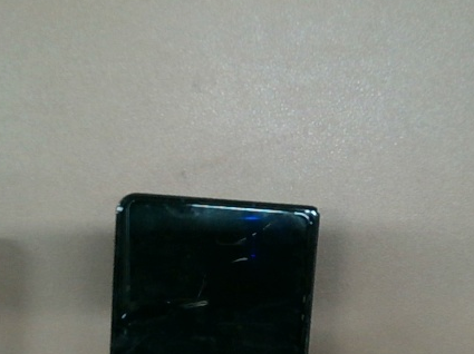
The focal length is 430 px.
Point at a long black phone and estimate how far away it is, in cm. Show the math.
Pixel: (212, 336)
Endpoints: (111, 342), (307, 352)
Size in the image = sqrt((307 - 111)^2 + (352 - 342)^2) = 196 px
Actual size: about 6.8 cm
Distance = focal length * actual size / size in the image = 430 * 6.8 / 196 = 14.9 cm
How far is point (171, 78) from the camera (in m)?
0.15
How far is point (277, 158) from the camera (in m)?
0.16
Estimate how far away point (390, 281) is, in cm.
16.2
